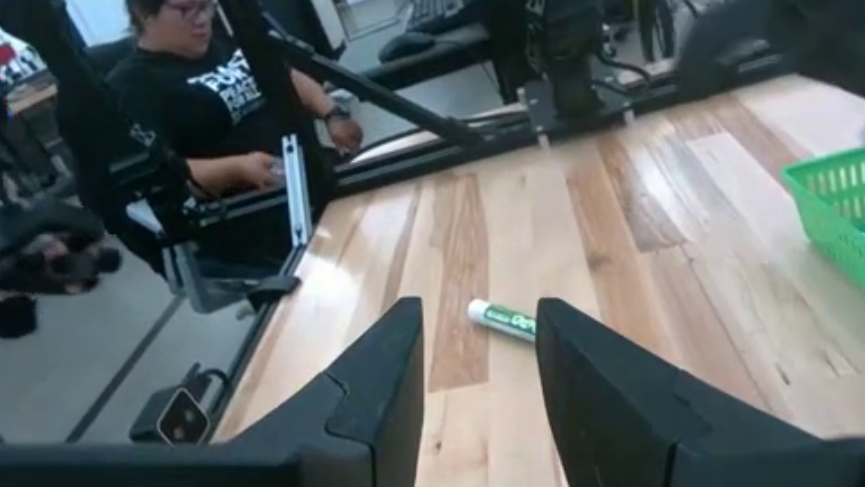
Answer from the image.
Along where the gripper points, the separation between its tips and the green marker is 31 cm.
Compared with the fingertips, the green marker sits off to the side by 4 cm to the right.
